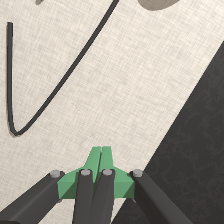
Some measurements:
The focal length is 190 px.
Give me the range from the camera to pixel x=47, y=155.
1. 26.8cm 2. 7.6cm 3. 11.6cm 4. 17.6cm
1.
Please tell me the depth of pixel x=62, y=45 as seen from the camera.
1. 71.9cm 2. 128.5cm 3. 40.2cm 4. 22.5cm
4.
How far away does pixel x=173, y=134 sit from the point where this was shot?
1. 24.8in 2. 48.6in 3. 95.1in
2.
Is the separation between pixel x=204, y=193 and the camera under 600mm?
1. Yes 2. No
2.
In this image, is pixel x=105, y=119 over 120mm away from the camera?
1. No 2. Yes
2.
